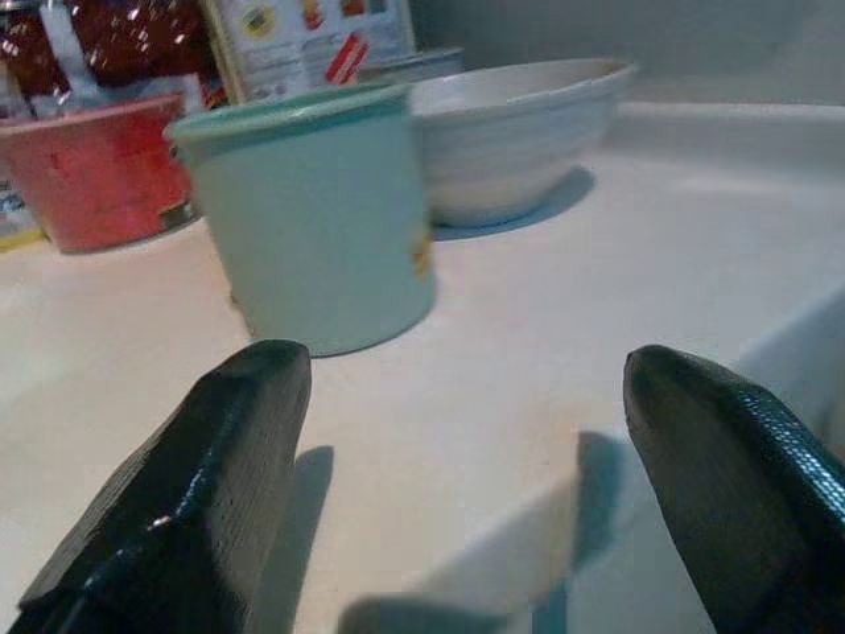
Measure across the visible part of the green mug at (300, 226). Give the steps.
Actual span ≈ 7.3 cm
Edge pixels: (216, 241), (425, 206)
Span in the image = √((425 − 216)² + (241 − 206)²) = 212 px
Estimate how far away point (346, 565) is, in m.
0.113
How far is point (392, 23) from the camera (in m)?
0.430
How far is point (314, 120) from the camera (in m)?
0.156
